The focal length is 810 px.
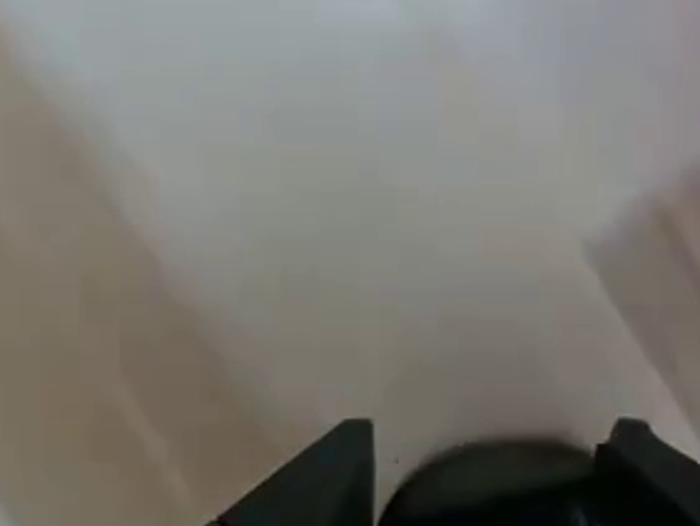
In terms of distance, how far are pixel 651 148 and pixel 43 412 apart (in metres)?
0.103

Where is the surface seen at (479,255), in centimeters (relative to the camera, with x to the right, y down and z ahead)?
(2.1, -0.1, 12.7)

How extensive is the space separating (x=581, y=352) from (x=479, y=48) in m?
0.051

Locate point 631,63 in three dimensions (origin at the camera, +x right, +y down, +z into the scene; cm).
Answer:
(4.4, -3.1, 12.6)

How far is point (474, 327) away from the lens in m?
0.127

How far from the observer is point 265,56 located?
0.122 m

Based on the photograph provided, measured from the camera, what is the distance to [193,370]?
4.91 inches

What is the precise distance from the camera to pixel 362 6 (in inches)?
4.83

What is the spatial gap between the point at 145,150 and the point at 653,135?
79 millimetres

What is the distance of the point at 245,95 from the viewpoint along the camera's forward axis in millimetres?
122

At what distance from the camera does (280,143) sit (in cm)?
12.3

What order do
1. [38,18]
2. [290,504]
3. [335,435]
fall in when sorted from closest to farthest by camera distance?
[290,504] < [335,435] < [38,18]

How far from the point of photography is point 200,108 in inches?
4.80

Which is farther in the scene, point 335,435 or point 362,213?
point 362,213

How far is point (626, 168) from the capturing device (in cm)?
12.7

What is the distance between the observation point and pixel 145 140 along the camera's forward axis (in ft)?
0.399

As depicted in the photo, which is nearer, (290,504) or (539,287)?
(290,504)

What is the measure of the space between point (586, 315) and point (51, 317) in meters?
0.083

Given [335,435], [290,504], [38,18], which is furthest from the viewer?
[38,18]

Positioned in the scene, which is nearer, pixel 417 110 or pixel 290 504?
pixel 290 504

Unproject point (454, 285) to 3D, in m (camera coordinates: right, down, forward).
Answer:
(0.017, 0.004, 0.127)

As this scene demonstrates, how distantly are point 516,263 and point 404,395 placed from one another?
0.027m

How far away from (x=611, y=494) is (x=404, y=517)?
36 mm
